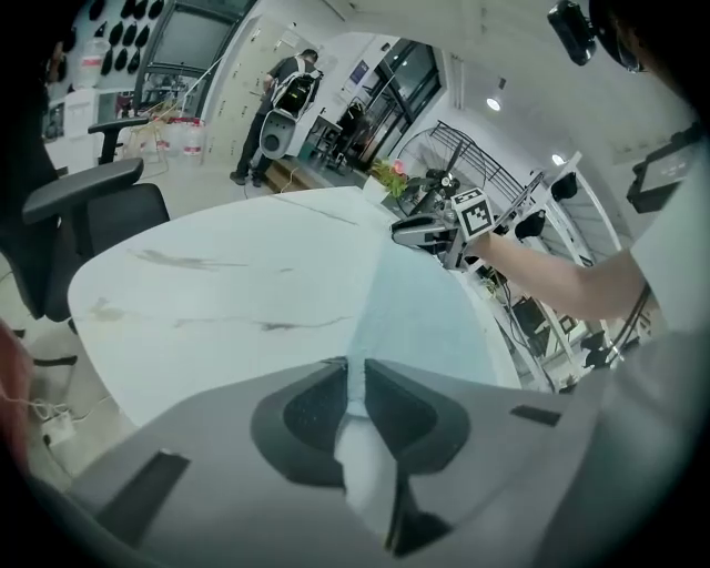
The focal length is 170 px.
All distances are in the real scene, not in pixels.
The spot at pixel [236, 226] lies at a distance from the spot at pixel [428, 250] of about 14.6 inches.
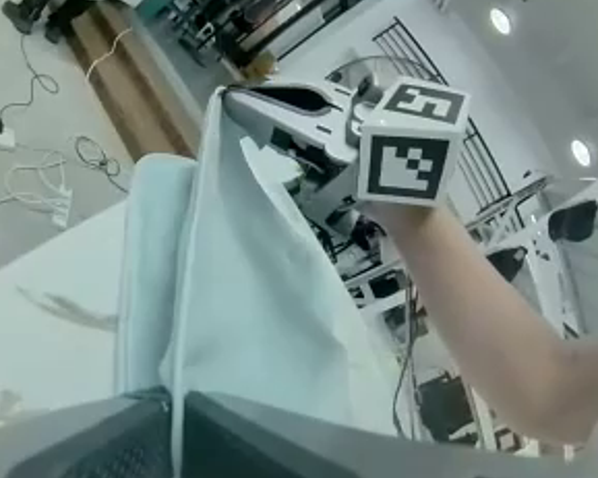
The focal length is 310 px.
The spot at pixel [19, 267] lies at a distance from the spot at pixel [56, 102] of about 62.3 inches.
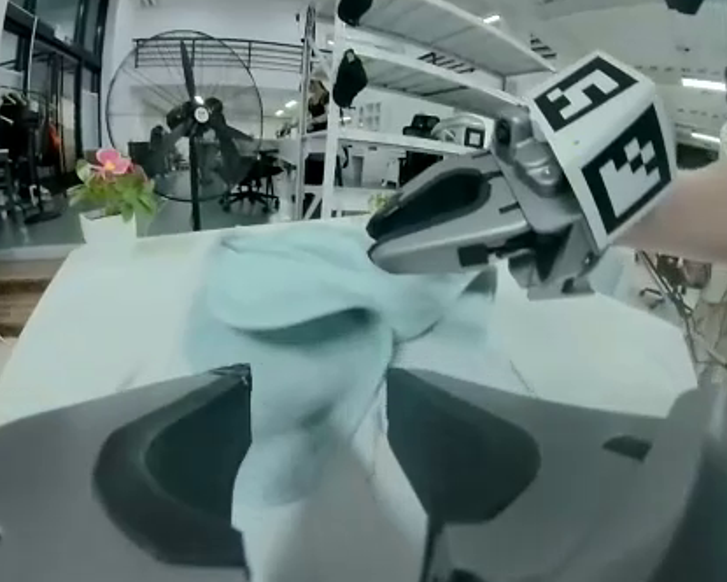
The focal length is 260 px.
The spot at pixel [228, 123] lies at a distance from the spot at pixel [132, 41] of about 267.7 inches.
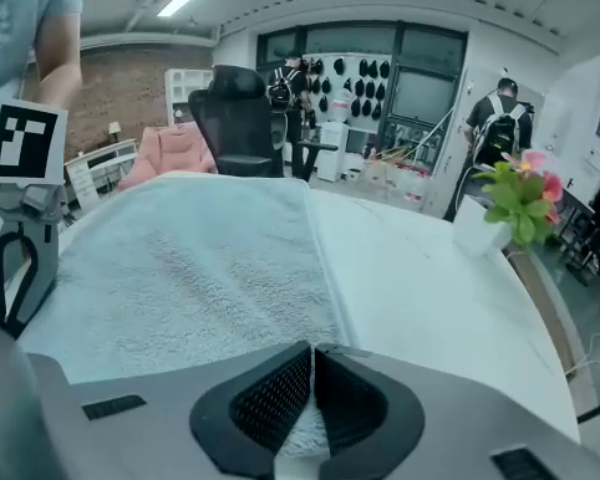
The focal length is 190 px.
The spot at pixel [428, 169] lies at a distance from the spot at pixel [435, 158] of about 7.4 inches.
